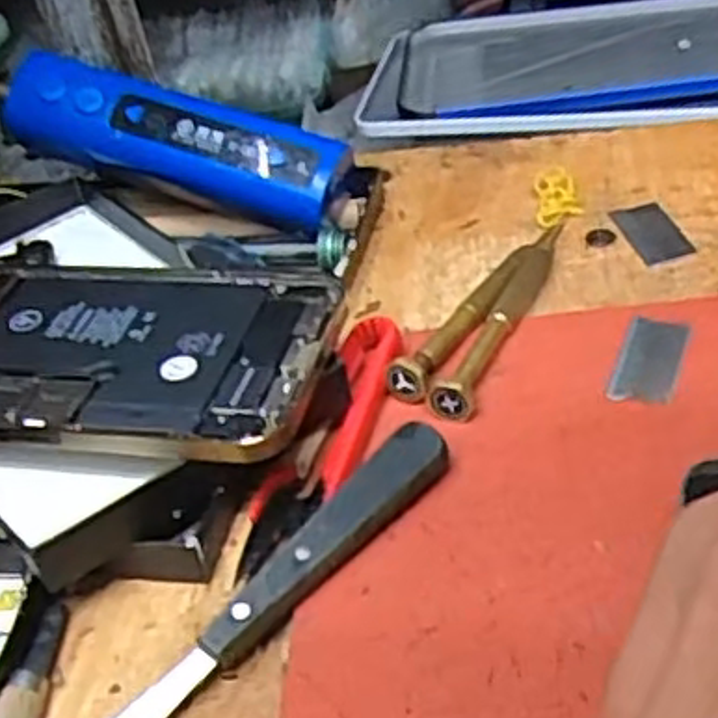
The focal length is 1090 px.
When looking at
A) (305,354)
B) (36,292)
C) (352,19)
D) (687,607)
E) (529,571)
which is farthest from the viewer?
(352,19)

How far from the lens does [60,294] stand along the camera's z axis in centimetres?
35.1

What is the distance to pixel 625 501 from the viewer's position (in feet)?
0.948

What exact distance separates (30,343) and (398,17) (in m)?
0.476

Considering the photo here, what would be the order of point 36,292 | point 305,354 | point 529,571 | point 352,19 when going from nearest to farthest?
point 529,571 → point 305,354 → point 36,292 → point 352,19

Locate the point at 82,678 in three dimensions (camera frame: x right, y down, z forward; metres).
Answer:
(-0.072, 0.083, 0.284)

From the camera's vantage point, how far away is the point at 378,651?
10.54 inches

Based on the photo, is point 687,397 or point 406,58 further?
point 406,58

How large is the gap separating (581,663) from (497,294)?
0.476 ft

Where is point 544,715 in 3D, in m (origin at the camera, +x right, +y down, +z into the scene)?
(0.041, 0.080, 0.246)

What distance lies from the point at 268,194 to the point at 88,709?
195 millimetres

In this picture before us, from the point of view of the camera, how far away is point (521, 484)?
0.986 ft

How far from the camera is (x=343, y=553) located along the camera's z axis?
286mm

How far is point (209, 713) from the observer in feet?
0.880

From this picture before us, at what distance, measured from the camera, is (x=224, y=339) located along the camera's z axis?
32.1 cm

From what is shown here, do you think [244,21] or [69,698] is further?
[244,21]

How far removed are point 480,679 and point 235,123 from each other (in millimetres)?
231

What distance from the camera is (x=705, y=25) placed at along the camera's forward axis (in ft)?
1.711

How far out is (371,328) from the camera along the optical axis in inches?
13.91

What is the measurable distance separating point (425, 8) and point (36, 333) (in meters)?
0.471

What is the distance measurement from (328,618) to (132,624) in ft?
0.184

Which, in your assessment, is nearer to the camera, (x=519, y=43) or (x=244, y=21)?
(x=519, y=43)

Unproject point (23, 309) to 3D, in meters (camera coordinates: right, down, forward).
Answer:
(-0.107, -0.016, 0.347)
